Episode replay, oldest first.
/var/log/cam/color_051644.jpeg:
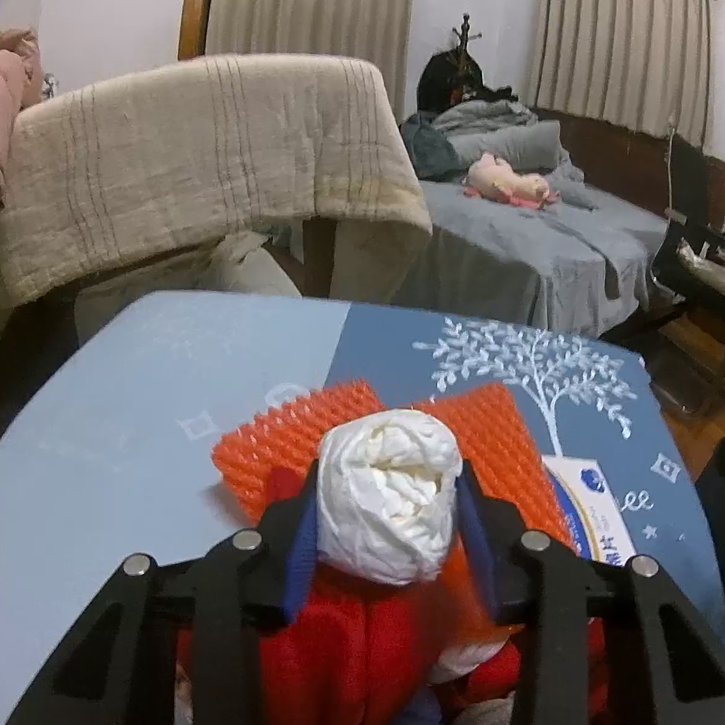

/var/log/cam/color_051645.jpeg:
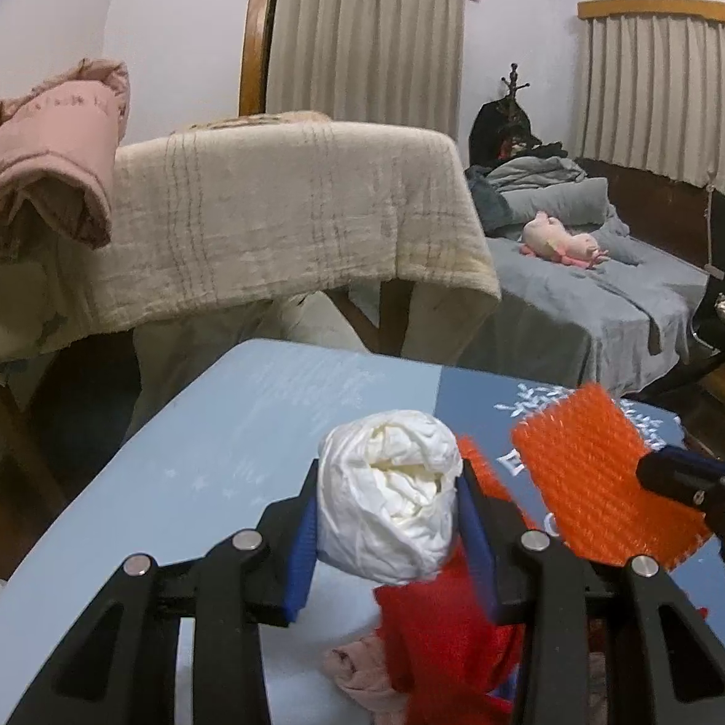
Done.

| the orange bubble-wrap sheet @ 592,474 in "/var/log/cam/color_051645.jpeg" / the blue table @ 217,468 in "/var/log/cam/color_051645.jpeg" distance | 11.1 inches |
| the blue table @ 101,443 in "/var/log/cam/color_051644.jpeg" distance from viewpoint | 8.2 inches |
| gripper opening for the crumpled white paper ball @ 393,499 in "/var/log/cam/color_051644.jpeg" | 1.6 inches |
